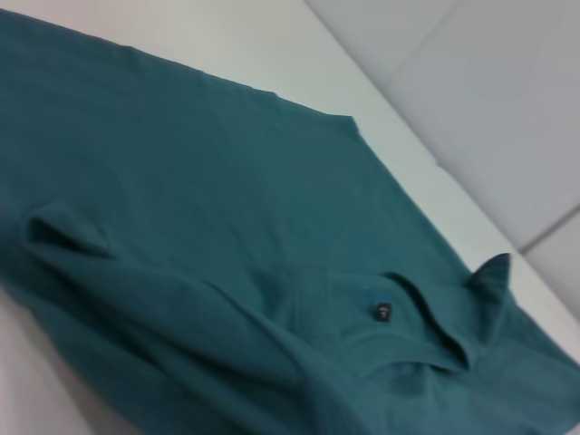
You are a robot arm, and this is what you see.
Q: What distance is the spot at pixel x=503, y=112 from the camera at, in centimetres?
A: 88.0 centimetres
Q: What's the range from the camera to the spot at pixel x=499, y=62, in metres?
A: 0.883 metres
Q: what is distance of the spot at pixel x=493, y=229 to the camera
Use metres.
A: 0.855 metres
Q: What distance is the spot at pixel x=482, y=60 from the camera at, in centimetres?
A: 89.9 centimetres
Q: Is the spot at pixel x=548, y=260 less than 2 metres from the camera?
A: yes
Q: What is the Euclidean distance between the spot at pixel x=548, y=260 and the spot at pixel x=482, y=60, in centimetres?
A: 33.4 centimetres
